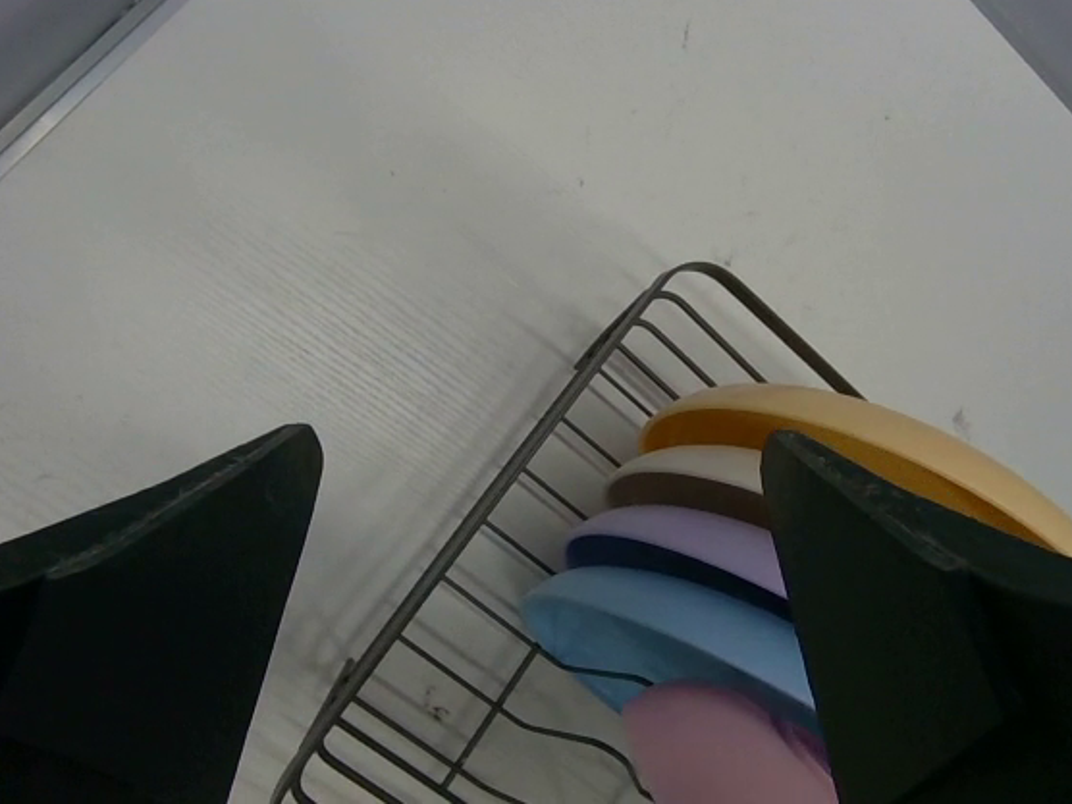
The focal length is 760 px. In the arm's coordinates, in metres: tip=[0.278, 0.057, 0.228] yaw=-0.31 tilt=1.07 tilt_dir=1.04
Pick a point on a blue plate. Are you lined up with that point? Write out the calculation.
Blue plate: pixel (660, 629)
Spot straight below the gripper: (383, 451)
Offset right in the image ≈ 0.059 m
Offset up in the image ≈ -0.052 m
Image right, in the arm's axes = (cos(yaw), sin(yaw)) = (cos(-0.31), sin(-0.31)) = (0.952, -0.305)
Image up, in the arm's axes = (-sin(yaw), cos(yaw)) = (0.305, 0.952)
Move = offset right × image right + offset up × image up = 0.059 × (0.952, -0.305) + (-0.052) × (0.305, 0.952) = (0.040, -0.067) m
Goal = tip + move = (0.278, 0.057) + (0.040, -0.067) = (0.318, -0.010) m
Distance to move = √(0.040² + (-0.067)²) = 0.078 m
Lined up (within 0.02 m)? 0.078 ≥ 0.02, so no
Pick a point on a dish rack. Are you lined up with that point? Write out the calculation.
Dish rack: pixel (454, 708)
Spot straight below the gripper: (383, 451)
Offset right in the image ≈ 0.036 m
Offset up in the image ≈ -0.115 m
Image right, in the arm's axes = (cos(yaw), sin(yaw)) = (cos(-0.31), sin(-0.31)) = (0.952, -0.305)
Image up, in the arm's axes = (-sin(yaw), cos(yaw)) = (0.305, 0.952)
Move = offset right × image right + offset up × image up = 0.036 × (0.952, -0.305) + (-0.115) × (0.305, 0.952) = (-0.001, -0.120) m
Goal = tip + move = (0.278, 0.057) + (-0.001, -0.120) = (0.277, -0.063) m
Distance to move = √((-0.001)² + (-0.120)²) = 0.120 m
Lined up (within 0.02 m)? 0.120 ≥ 0.02, so no
